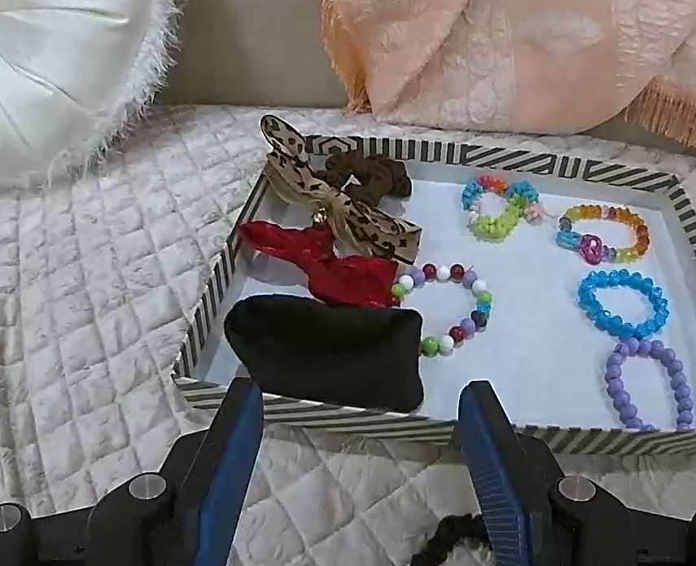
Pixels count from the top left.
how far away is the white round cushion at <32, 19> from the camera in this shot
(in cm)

35.2

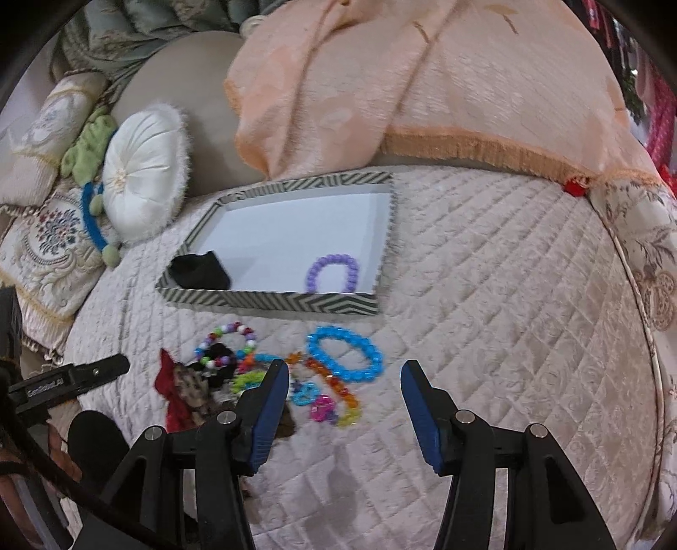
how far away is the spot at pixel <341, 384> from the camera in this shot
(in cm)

21.1

